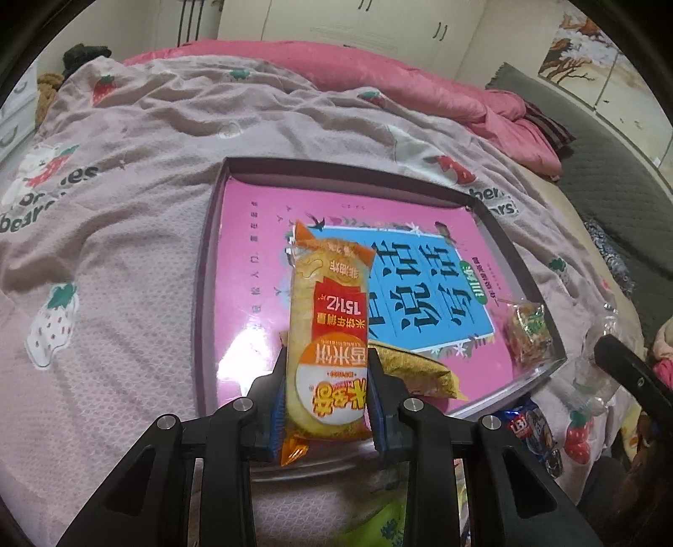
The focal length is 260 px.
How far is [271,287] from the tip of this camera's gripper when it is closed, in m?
0.063

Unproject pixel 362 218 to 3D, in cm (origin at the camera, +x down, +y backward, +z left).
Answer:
(-6.4, -23.0, -2.8)

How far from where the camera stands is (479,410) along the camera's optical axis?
0.132m

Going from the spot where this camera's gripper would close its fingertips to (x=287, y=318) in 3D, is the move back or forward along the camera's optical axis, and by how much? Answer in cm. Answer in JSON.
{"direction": "forward", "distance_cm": 2.6}

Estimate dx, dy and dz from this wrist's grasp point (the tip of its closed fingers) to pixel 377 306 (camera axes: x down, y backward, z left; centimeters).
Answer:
(-2.2, -4.9, -3.3)

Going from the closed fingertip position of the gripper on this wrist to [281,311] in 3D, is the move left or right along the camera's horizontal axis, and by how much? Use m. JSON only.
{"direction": "left", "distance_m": 0.031}

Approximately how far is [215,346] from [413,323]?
0.132m

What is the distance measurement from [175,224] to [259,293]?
8.9 centimetres

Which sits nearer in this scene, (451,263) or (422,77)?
(451,263)

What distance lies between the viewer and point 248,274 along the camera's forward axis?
0.540 feet

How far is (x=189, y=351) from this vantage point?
4.98 inches

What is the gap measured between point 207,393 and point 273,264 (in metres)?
0.098

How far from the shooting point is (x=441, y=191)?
0.270 meters

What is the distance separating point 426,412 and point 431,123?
0.550 metres

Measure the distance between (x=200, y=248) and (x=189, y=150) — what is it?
164mm

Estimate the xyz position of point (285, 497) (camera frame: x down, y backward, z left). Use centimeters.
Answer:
(10.6, -9.9, 2.3)

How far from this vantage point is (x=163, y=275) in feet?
0.475

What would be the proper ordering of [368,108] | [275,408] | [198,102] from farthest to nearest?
[368,108], [198,102], [275,408]

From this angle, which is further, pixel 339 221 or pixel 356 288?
pixel 339 221

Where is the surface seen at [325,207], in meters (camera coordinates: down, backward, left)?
(-0.072, -0.224, 0.005)

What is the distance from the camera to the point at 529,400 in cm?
16.4

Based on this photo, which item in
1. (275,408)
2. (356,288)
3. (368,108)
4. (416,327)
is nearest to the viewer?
(275,408)

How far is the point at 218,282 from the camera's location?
0.153 m

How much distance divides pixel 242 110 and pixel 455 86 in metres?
1.281

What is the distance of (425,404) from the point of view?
0.077m

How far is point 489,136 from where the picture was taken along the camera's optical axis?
0.711 metres

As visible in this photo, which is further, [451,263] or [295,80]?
[295,80]
